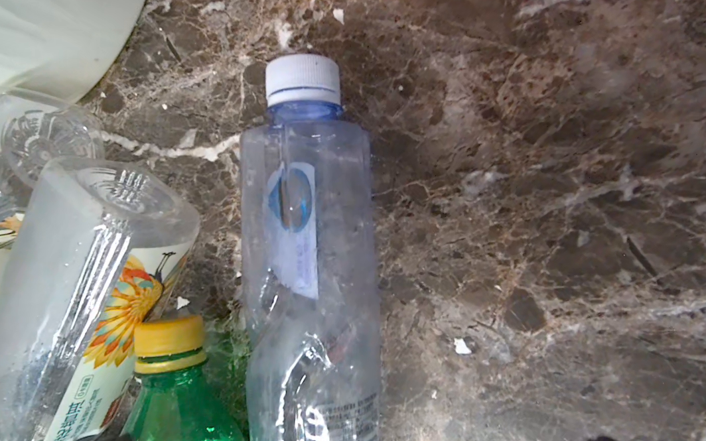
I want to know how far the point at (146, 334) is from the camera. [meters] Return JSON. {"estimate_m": 0.20}
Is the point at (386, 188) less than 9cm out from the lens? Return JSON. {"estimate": false}
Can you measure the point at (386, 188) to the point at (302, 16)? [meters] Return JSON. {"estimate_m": 0.09}
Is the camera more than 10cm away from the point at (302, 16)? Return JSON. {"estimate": true}
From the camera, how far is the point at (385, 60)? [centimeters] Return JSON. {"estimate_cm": 21}
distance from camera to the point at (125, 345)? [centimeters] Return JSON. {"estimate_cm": 21}
